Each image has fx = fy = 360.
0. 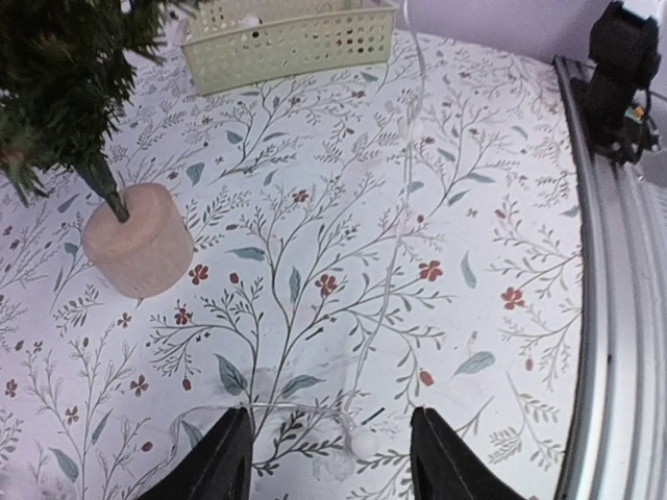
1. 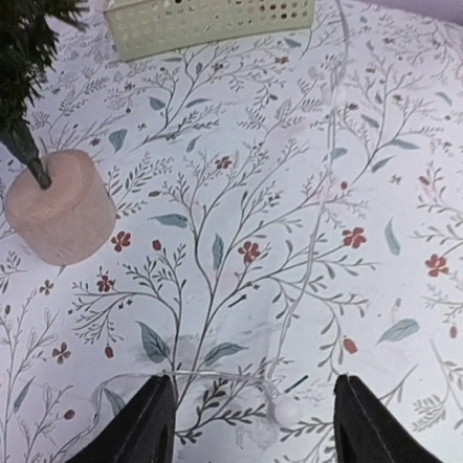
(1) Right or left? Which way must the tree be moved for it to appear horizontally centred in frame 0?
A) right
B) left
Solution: A)
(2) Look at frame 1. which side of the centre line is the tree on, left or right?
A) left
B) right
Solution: A)
